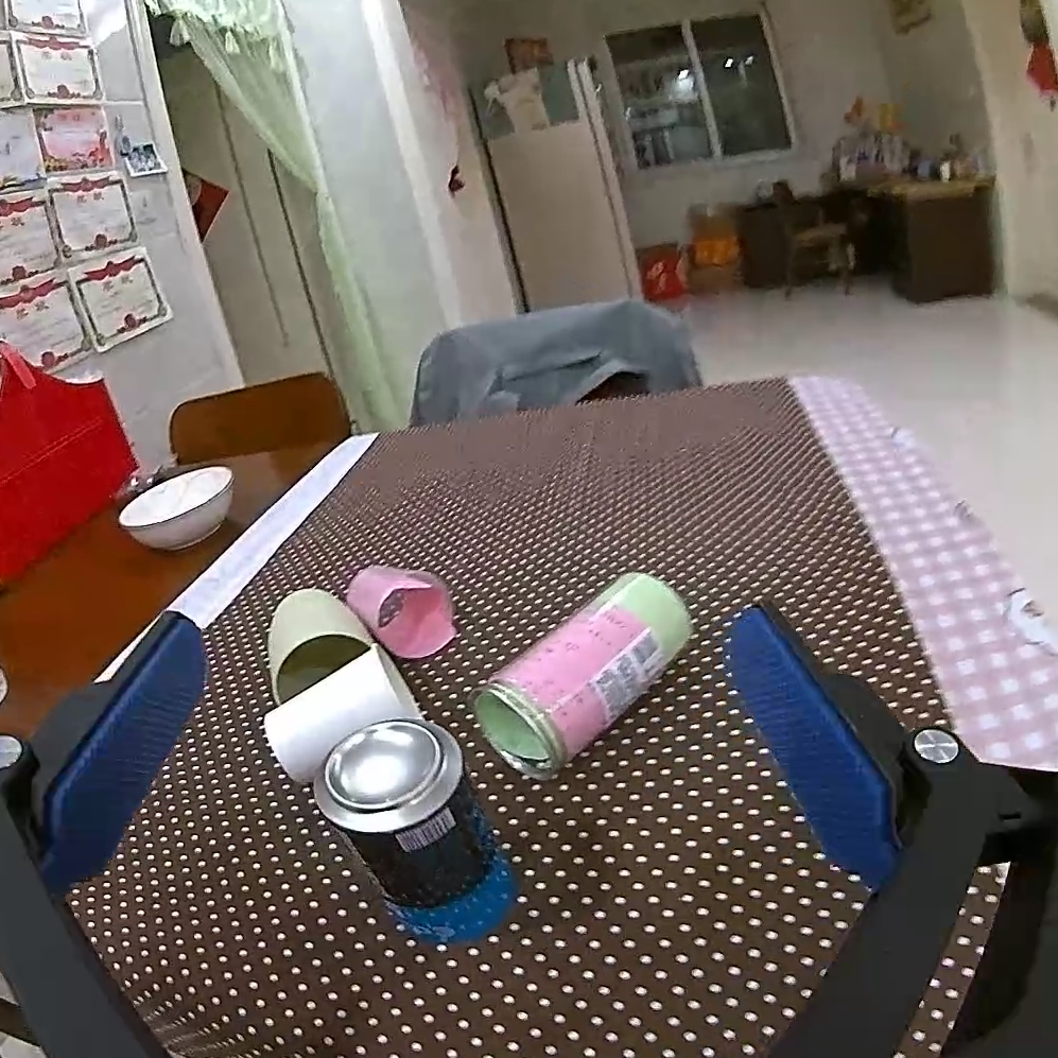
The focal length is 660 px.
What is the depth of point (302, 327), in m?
2.55
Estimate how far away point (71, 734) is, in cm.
7.2
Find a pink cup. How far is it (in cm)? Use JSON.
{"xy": [408, 612], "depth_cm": 46.9}
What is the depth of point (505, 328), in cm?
116.3
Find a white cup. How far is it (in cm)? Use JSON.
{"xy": [339, 713], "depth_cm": 35.4}
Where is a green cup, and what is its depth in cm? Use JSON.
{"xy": [312, 644], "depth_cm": 39.9}
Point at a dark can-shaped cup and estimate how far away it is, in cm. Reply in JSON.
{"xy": [408, 819], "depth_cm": 21.5}
